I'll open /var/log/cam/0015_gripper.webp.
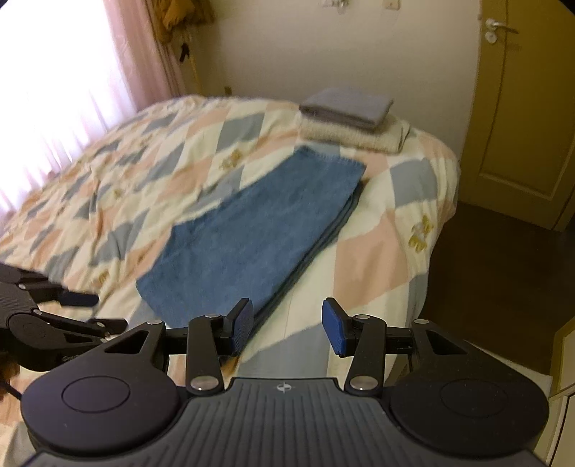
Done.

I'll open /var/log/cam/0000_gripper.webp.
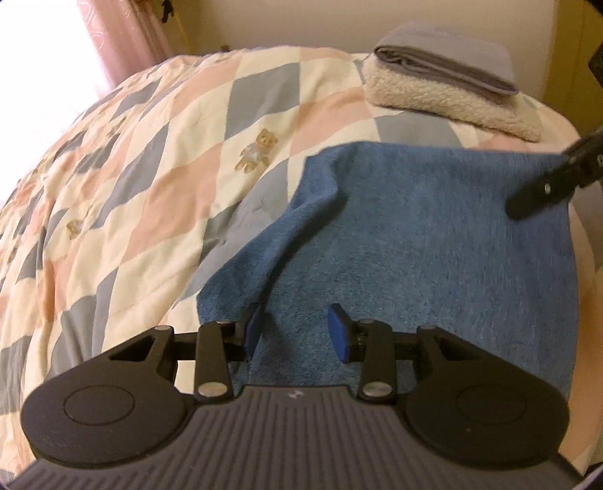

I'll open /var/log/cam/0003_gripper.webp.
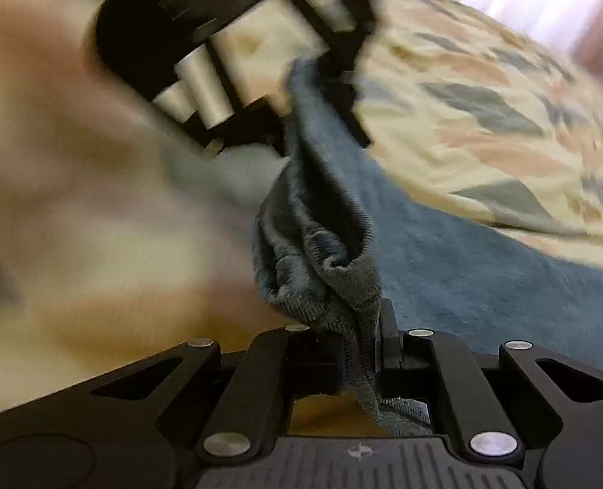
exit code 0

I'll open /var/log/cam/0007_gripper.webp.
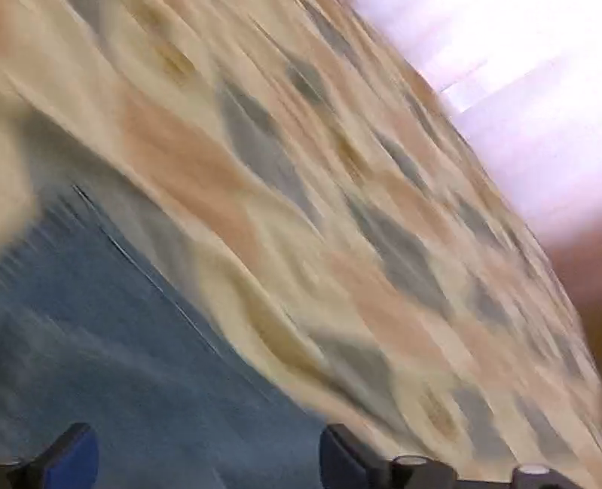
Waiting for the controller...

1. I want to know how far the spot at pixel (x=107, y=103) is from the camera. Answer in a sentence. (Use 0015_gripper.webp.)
The spot at pixel (x=107, y=103) is at a depth of 1.49 m.
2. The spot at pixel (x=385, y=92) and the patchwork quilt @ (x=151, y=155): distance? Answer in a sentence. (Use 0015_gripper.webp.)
The 3D distance between the spot at pixel (x=385, y=92) and the patchwork quilt @ (x=151, y=155) comes to 1.41 m.
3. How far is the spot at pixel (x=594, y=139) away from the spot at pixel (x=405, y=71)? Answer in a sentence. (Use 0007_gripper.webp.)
A string stretched from the spot at pixel (x=594, y=139) to the spot at pixel (x=405, y=71) would measure 0.99 m.
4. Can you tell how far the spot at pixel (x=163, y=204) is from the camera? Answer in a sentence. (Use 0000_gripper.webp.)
By my estimate, the spot at pixel (x=163, y=204) is 0.37 m from the camera.
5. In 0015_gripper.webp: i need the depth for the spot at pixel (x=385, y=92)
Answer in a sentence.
In camera coordinates, the spot at pixel (x=385, y=92) has a depth of 1.43 m.
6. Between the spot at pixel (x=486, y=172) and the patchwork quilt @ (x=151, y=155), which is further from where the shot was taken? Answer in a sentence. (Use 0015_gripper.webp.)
Comparing the spot at pixel (x=486, y=172) and the patchwork quilt @ (x=151, y=155), the more distant object is the spot at pixel (x=486, y=172).
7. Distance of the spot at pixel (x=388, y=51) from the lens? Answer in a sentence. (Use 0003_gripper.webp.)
The spot at pixel (x=388, y=51) lies at roughly 0.66 m from the camera.
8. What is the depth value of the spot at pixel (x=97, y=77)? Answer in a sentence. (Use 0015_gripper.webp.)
The camera is separated from the spot at pixel (x=97, y=77) by 1.31 m.
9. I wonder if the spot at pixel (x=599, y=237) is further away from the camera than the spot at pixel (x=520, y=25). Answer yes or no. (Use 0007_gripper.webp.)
Yes.
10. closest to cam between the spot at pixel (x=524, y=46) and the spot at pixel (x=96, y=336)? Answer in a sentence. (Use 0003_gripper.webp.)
Of the two, the spot at pixel (x=524, y=46) and the spot at pixel (x=96, y=336), the one nearest the camera is the spot at pixel (x=96, y=336).
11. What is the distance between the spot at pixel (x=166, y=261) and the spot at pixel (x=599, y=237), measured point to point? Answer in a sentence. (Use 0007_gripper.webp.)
The distance separating the spot at pixel (x=166, y=261) and the spot at pixel (x=599, y=237) is roughly 2.23 m.
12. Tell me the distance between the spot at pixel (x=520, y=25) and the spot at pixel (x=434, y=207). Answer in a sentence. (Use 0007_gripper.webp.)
Measured in 3D, the distance from the spot at pixel (x=520, y=25) to the spot at pixel (x=434, y=207) is 1.15 m.
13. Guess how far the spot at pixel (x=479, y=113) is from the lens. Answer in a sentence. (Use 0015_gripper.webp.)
The camera is separated from the spot at pixel (x=479, y=113) by 0.95 m.
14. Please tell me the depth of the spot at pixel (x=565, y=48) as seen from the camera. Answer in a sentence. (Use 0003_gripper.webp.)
The camera is separated from the spot at pixel (x=565, y=48) by 1.78 m.
